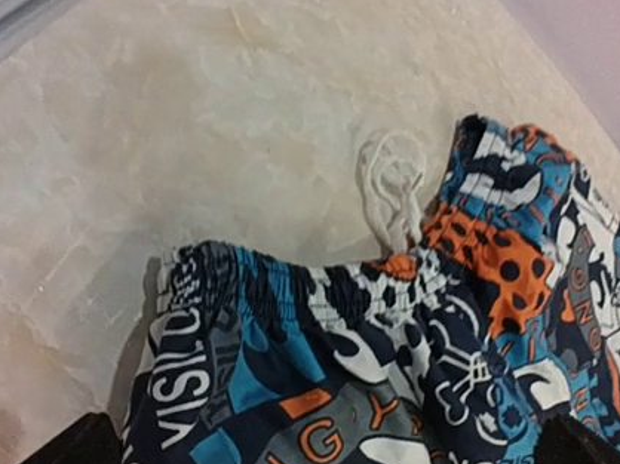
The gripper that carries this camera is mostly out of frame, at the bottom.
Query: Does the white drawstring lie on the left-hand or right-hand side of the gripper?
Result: right
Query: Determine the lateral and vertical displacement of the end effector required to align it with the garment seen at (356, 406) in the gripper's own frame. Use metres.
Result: right: 0.013, down: 0.081
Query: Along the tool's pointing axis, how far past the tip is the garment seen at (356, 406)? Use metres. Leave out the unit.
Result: 0.083
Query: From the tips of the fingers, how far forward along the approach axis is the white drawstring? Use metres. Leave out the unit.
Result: 0.212
